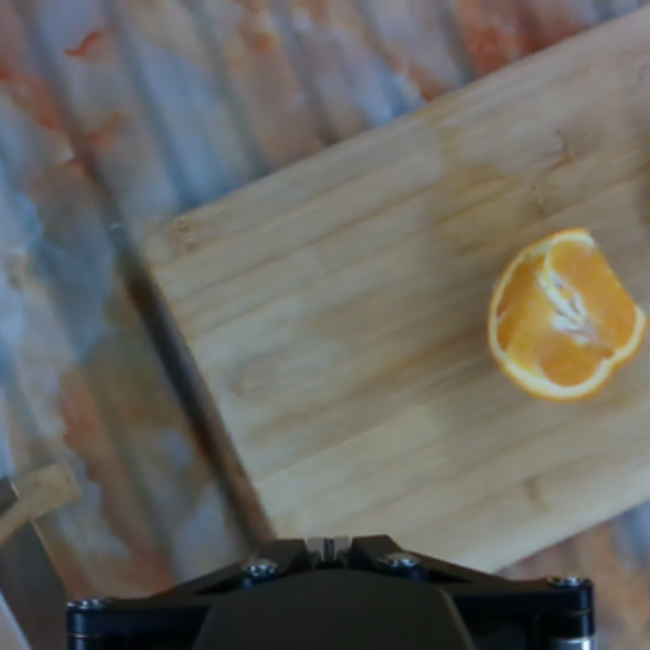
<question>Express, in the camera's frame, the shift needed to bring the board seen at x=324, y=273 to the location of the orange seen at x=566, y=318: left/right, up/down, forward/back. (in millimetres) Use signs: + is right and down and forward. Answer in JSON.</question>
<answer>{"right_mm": 115, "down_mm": 24, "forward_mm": -30}</answer>
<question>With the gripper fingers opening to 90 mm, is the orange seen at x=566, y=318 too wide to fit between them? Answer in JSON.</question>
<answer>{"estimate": false}</answer>
